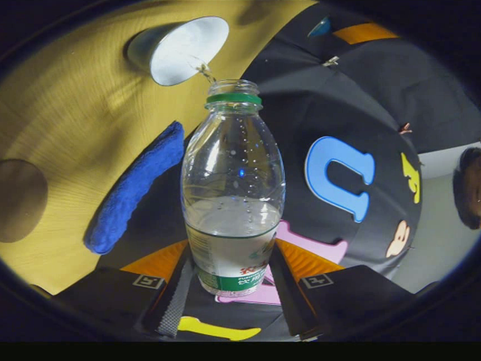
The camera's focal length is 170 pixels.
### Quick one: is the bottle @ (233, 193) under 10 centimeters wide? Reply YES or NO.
YES.

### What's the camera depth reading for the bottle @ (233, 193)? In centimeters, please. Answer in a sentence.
I'd say 8.9 centimeters.

